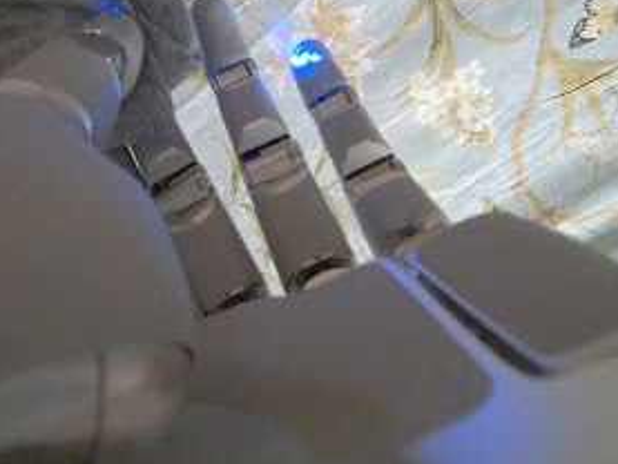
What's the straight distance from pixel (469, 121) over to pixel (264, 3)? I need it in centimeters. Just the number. 24
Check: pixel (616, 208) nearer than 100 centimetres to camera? Yes
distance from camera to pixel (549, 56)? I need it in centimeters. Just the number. 53
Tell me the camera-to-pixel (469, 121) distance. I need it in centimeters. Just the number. 55
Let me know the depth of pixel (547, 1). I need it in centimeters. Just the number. 51
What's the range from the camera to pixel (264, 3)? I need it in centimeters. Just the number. 48
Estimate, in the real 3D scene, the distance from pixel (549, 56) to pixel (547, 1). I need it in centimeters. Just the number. 5
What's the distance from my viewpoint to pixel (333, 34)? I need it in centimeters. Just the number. 50
